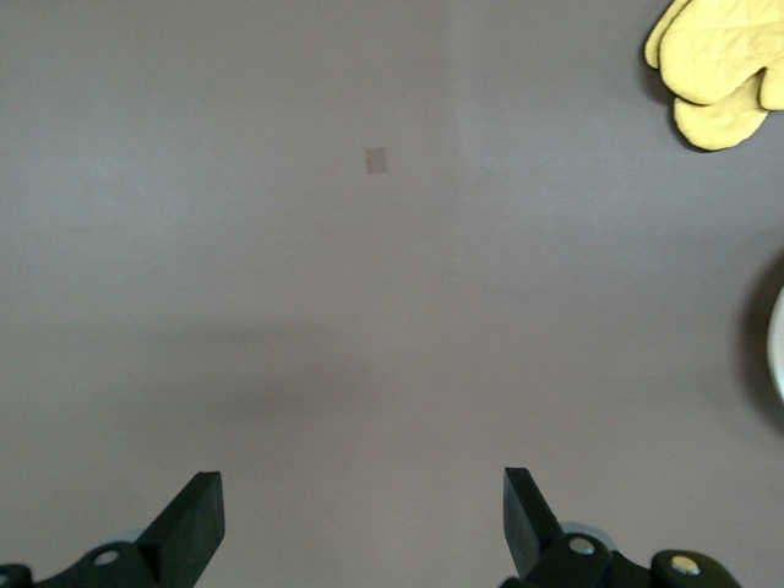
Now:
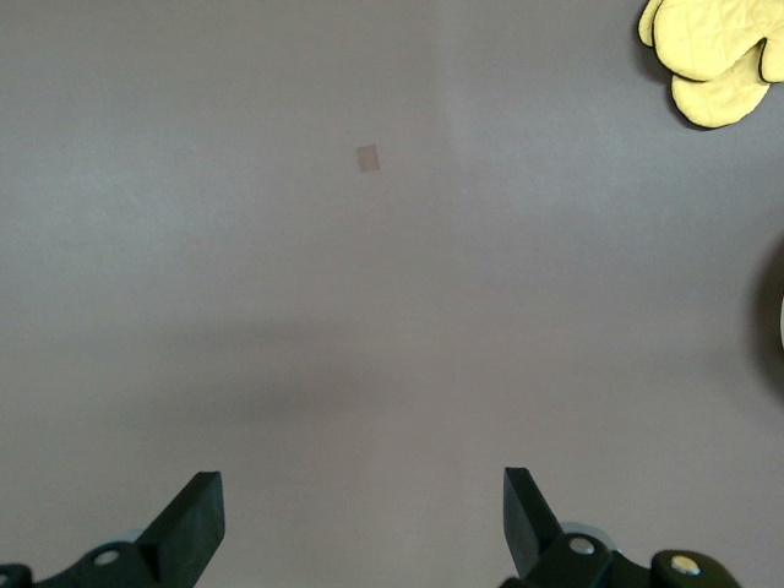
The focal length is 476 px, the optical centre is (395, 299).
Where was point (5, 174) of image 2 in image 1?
[12, 155]
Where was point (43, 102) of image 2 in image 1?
[56, 86]
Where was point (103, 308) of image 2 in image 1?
[103, 293]
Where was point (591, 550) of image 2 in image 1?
on the gripper
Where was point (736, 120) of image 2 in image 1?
[734, 144]
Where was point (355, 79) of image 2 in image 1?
[368, 82]
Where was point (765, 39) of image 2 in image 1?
[764, 69]
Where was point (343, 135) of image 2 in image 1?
[353, 136]
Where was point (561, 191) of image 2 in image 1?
[563, 203]
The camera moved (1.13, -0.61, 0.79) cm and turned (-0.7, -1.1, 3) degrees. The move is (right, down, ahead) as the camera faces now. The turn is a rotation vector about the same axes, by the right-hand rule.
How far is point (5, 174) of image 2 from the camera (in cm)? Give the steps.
Match in image 1: (12, 155)
Lens distortion: small
With the camera's turn undone = (12, 155) rotated by (0.7, 1.1, -3) degrees = (19, 171)
Parallax in x = 19 - 5 = 14 px
Pixels from centre = 19 - 395 = -376 px
Depth = (focal length × move right - pixels from centre × move ahead) / parallax = (476 × 1.13 - (-376) × 0.79) / 14 = (537.88 - (-297.04)) / 14 = 834.92 / 14 = 59.6 cm
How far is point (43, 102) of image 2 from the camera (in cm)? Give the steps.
Match in image 1: (56, 86)
Lens distortion: small
With the camera's turn undone = (56, 86) rotated by (0.7, 1.1, -3) degrees = (57, 100)
Parallax in x = 57 - 43 = 14 px
Pixels from centre = 57 - 395 = -338 px
Depth = (focal length × move right - pixels from centre × move ahead) / parallax = (476 × 1.13 - (-338) × 0.79) / 14 = (537.88 - (-267.02)) / 14 = 804.9 / 14 = 57.5 cm
